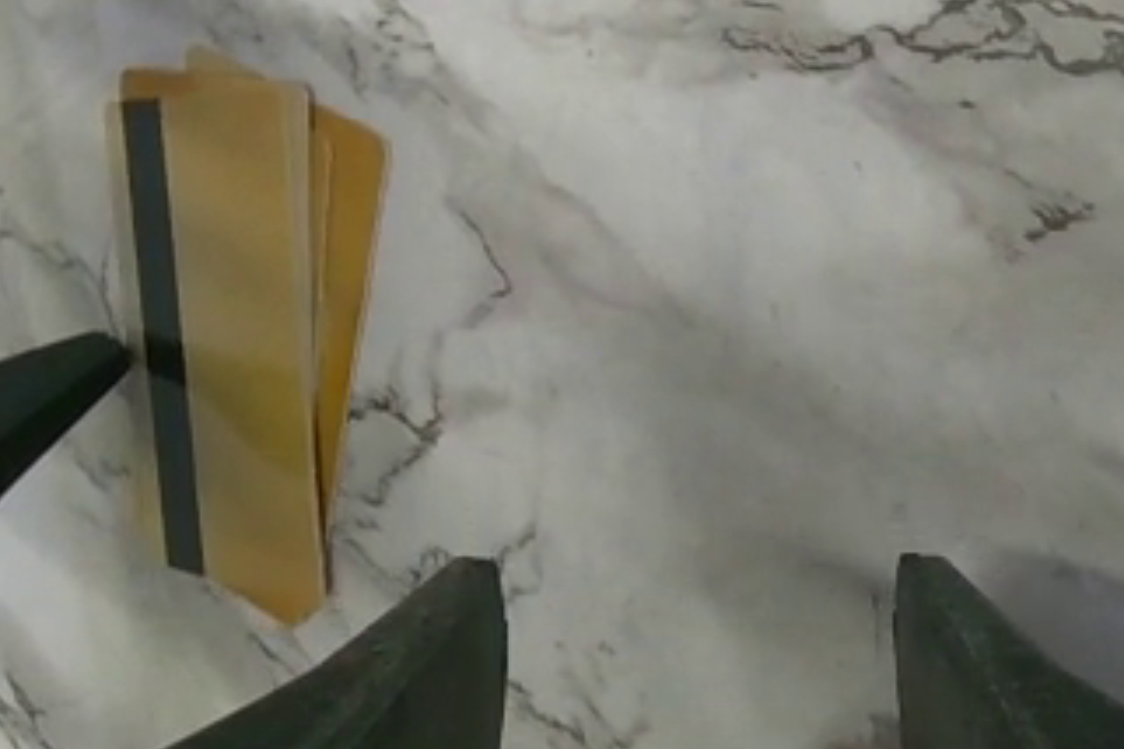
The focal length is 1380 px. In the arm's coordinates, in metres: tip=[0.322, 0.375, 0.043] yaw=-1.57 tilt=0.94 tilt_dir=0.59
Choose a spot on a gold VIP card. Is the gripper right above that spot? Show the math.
Gold VIP card: at (246, 187)
Spot straight below the gripper: (829, 543)
Offset right in the picture ≈ -0.113 m
Offset up in the picture ≈ 0.046 m
Picture right, in the arm's axes = (cos(yaw), sin(yaw)) = (cos(-1.57), sin(-1.57)) = (0.001, -1.000)
Picture up, in the arm's axes = (-sin(yaw), cos(yaw)) = (1.000, 0.001)
Move = offset right * picture right + offset up * picture up = -0.113 * (0.001, -1.000) + 0.046 * (1.000, 0.001) = (0.046, 0.113) m
Goal = tip + move = (0.322, 0.375) + (0.046, 0.113) = (0.368, 0.488) m
Distance to move = sqrt(0.046^2 + 0.113^2) = 0.122 m
Lined up (within 0.02 m)? 0.122 >= 0.02, so no
